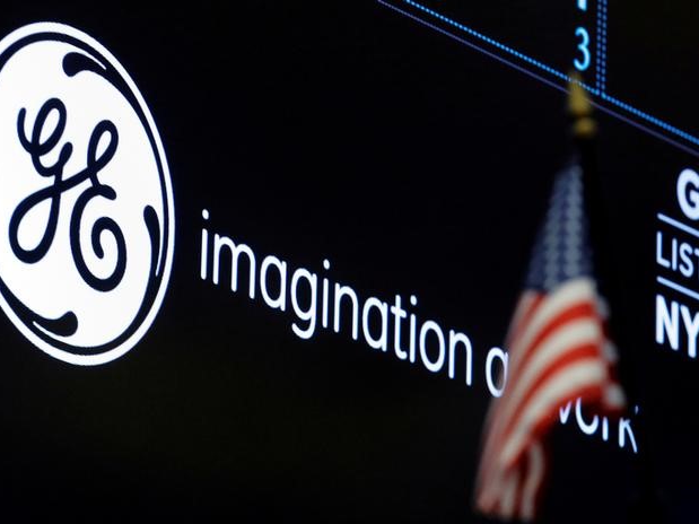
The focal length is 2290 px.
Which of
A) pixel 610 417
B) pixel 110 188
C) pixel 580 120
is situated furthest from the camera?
pixel 610 417

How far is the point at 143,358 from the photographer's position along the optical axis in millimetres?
3715

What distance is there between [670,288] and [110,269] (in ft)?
4.94

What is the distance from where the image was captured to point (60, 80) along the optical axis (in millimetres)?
3702

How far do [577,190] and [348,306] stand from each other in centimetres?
56

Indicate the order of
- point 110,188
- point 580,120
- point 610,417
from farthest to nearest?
point 610,417, point 110,188, point 580,120

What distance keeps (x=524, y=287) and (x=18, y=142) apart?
3.77 feet

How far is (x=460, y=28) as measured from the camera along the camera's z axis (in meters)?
4.40

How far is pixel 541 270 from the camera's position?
3.60m

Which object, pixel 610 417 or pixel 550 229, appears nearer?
pixel 550 229

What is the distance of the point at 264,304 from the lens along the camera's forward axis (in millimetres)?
3938

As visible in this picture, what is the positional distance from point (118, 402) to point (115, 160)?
0.40 metres

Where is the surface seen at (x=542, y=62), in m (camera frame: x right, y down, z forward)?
(0.39, -0.40, 4.59)

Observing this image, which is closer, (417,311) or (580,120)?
(580,120)

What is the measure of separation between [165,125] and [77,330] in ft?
1.39

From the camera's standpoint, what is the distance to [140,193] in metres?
3.78

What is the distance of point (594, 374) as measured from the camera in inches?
142

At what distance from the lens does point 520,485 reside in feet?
11.5

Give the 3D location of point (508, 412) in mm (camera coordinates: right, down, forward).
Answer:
(252, 238, 3627)

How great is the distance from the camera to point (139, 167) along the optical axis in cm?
379

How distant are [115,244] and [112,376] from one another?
0.22m

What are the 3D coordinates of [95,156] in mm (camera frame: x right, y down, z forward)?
(-413, -171, 3727)
